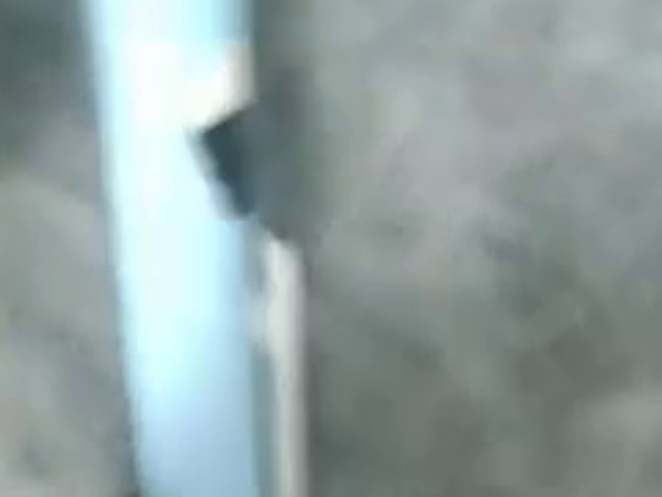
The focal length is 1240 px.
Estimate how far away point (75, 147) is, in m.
0.103
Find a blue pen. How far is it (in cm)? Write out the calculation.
Location: (166, 106)
Edges: (111, 255), (278, 236)
Size in the image = sqrt((278 - 111)**2 + (255 - 236)**2) = 168 px
True size ~ 1.4 cm
Distance = focal length * true size / size in the image = 1240 * 1.4 / 168 = 10.3 cm
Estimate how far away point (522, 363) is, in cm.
11.0
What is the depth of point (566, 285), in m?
0.106
